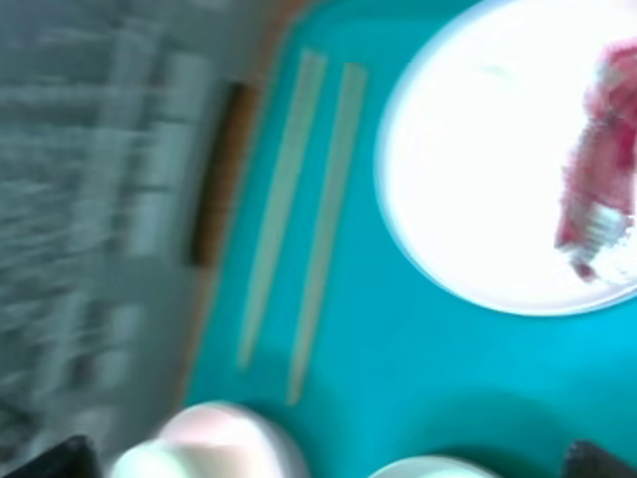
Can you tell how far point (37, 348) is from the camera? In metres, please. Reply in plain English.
The camera is separated from point (37, 348) by 0.498 m.
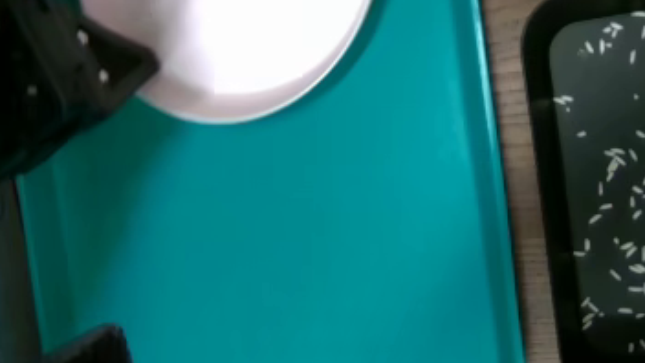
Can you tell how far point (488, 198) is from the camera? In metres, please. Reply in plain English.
The camera is separated from point (488, 198) by 0.299 m.
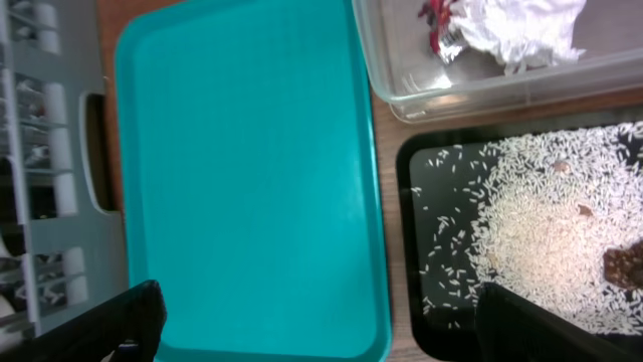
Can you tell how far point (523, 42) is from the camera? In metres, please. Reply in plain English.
The camera is separated from point (523, 42) by 0.235 m.
